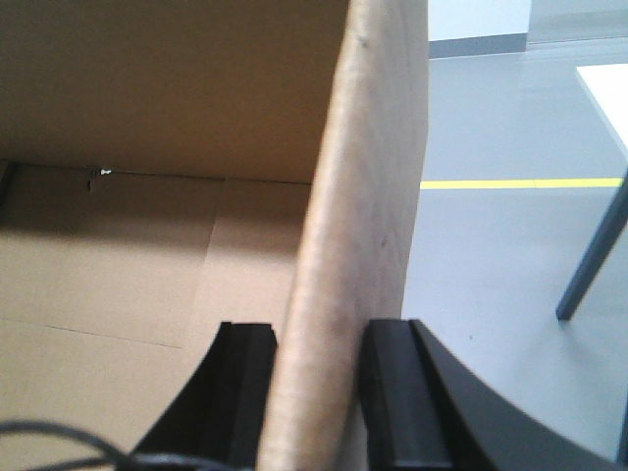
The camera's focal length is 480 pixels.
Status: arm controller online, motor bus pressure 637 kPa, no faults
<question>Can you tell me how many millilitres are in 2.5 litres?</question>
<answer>2,500 millilitres</answer>
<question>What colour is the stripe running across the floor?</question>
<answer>The stripe is yellow.</answer>
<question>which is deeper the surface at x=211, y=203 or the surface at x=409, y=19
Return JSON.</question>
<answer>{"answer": "surface at x=211, y=203"}</answer>
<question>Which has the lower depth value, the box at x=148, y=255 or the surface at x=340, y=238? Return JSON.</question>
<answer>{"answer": "surface at x=340, y=238"}</answer>
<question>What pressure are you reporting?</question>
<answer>637 kPa</answer>
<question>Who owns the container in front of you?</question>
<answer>I can't tell who owns it from this photo.</answer>
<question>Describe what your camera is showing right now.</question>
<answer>My black gripper fingers are at the edge of an open cardboard box, with a grey floor marked by a yellow line beyond it.</answer>
